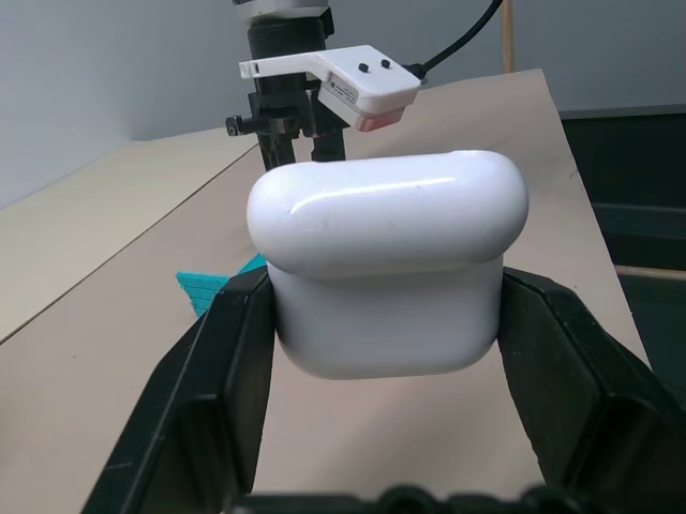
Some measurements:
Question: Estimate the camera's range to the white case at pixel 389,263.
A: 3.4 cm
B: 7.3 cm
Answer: B

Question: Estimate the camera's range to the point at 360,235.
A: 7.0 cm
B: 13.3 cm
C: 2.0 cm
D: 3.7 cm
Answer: A

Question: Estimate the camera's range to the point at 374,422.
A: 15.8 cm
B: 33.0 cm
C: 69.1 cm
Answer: A

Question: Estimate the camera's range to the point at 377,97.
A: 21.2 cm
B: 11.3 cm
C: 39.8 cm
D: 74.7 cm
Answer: A

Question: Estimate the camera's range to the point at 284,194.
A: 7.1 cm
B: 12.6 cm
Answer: A

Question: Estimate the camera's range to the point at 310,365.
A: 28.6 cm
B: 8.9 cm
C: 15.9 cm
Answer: B

